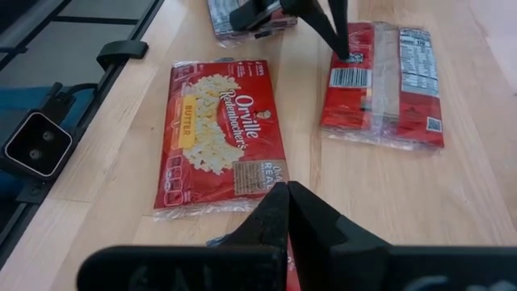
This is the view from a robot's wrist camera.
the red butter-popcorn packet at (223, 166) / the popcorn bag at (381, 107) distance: 15.7 cm
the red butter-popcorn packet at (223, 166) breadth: 10.2 cm
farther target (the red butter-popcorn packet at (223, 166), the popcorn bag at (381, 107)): the popcorn bag
